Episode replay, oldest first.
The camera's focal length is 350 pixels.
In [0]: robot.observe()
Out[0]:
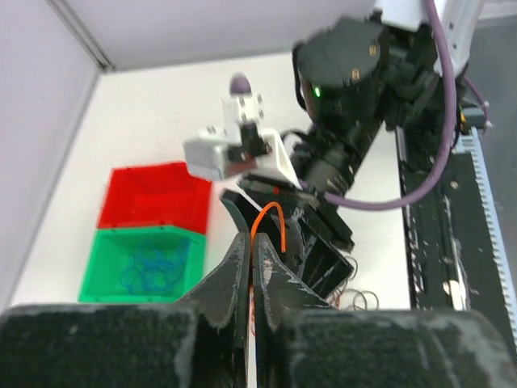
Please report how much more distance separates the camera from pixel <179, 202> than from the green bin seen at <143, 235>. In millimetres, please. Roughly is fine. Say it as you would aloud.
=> Ninety-six millimetres.
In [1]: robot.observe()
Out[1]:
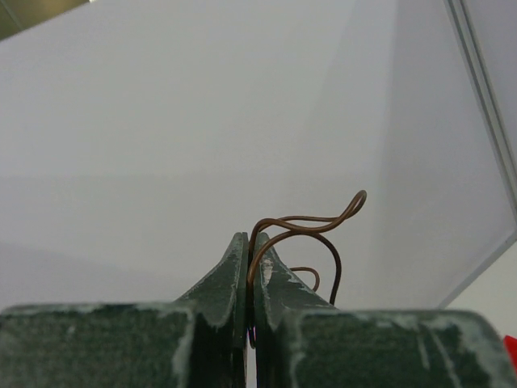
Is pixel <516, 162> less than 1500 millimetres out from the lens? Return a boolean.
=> True
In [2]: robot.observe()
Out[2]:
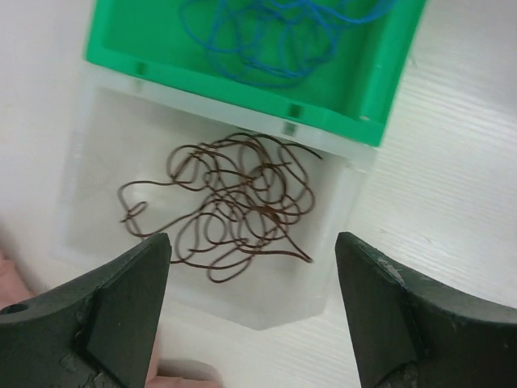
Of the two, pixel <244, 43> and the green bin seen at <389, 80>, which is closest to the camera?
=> The green bin seen at <389, 80>.
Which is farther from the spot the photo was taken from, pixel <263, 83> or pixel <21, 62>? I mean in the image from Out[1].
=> Pixel <263, 83>.
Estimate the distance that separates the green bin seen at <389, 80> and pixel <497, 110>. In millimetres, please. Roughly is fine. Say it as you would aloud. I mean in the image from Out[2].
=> Eighty-nine millimetres.
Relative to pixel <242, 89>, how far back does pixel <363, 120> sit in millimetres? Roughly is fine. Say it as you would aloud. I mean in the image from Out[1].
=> One hundred three millimetres.
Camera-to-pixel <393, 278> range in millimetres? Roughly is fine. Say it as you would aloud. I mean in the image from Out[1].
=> Eight hundred thirty-two millimetres.
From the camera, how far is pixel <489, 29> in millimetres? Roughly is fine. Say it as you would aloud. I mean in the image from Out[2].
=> Two hundred thirty-four millimetres.
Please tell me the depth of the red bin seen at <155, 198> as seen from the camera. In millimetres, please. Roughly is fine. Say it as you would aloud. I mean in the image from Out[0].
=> Six hundred eighty-one millimetres.
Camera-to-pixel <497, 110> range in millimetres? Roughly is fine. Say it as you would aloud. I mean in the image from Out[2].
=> Two hundred forty millimetres.
